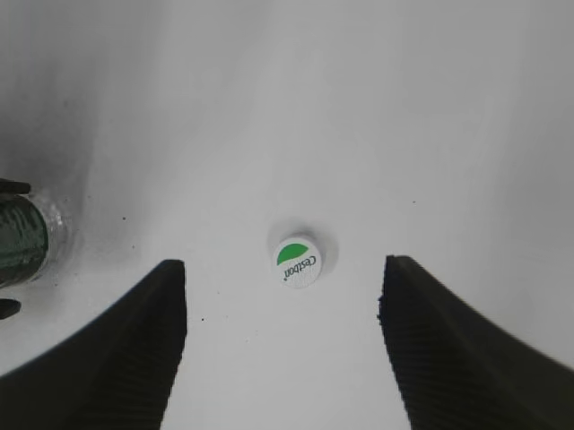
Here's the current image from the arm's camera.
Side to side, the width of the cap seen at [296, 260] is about 2.9 centimetres.
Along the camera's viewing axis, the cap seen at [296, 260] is 27.6 centimetres out.
